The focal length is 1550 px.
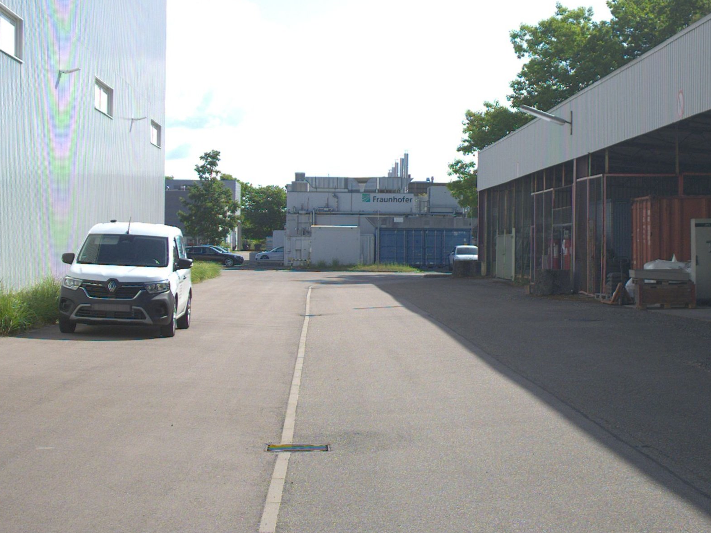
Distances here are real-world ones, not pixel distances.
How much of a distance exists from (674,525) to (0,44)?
26.4 metres

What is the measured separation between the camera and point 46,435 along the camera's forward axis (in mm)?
12151

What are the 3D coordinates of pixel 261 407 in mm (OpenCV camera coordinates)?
(-907, 1350, 14864)

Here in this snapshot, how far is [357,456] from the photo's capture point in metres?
11.7

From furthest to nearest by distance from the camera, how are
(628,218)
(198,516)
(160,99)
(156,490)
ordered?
(160,99)
(628,218)
(156,490)
(198,516)

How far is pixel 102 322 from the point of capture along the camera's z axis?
78.0ft

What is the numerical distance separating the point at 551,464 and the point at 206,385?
686 centimetres

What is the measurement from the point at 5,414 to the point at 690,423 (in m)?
5.87

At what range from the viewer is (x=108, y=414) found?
13750 millimetres

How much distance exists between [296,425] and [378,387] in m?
3.30

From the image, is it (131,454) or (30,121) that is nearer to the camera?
(131,454)

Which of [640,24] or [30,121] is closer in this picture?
[30,121]

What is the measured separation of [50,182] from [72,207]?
11.1 feet

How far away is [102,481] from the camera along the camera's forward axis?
9927mm

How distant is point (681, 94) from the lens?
32009 mm

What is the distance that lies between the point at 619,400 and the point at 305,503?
6.07 meters

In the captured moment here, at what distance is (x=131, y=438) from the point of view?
1215 cm

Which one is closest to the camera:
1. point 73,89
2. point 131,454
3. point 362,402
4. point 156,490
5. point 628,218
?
point 156,490

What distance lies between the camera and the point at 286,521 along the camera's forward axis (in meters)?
8.88

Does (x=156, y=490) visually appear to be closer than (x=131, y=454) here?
Yes

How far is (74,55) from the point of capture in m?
41.8

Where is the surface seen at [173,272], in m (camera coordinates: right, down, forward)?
(-2.85, 0.09, 24.16)

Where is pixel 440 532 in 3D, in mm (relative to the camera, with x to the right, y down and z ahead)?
(464, 1436, 8425)
